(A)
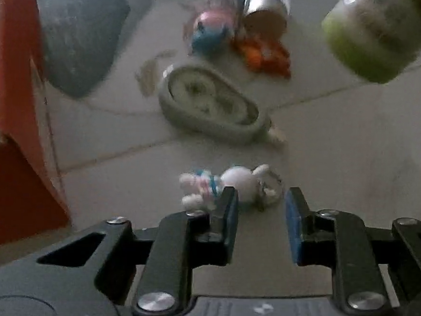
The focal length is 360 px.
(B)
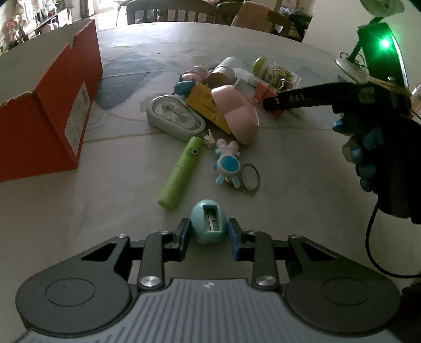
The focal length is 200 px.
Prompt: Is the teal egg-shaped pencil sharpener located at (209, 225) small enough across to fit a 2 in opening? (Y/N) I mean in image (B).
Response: Y.

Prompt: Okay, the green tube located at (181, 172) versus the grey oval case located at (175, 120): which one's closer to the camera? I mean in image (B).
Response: Should be the green tube.

